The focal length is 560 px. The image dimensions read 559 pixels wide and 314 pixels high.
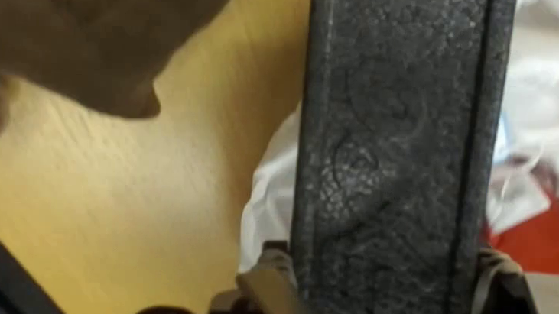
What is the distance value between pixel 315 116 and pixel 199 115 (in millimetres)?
155

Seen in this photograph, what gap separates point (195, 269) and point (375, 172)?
230 mm

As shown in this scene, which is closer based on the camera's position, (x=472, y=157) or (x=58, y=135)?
(x=472, y=157)

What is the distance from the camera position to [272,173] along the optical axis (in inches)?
9.94

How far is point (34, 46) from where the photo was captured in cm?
20.4

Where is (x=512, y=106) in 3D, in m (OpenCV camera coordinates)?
(0.099, -0.021, 0.241)

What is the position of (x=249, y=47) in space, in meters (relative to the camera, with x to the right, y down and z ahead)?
(-0.014, -0.052, 0.272)

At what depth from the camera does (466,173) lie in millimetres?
141

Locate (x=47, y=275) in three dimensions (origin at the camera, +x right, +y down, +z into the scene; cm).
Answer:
(-13.8, 7.1, 32.8)

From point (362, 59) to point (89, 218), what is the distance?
0.729 ft

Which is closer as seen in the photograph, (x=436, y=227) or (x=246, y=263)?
(x=436, y=227)

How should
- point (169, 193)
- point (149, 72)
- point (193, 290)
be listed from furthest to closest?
point (193, 290) → point (169, 193) → point (149, 72)

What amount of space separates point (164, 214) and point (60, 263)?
0.229ft

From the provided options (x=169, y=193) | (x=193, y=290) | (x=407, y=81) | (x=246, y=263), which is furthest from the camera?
(x=193, y=290)

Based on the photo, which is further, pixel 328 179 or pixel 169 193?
pixel 169 193

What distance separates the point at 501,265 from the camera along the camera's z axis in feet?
0.485

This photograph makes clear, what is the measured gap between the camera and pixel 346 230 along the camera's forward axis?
14.4 centimetres

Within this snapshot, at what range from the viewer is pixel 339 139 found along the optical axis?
5.56 inches

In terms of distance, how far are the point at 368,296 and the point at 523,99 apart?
13.8cm

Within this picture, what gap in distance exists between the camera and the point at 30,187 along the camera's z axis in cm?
29.3

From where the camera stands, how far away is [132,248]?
32.9 centimetres

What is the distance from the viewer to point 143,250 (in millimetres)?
331

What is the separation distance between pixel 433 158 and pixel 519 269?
39mm
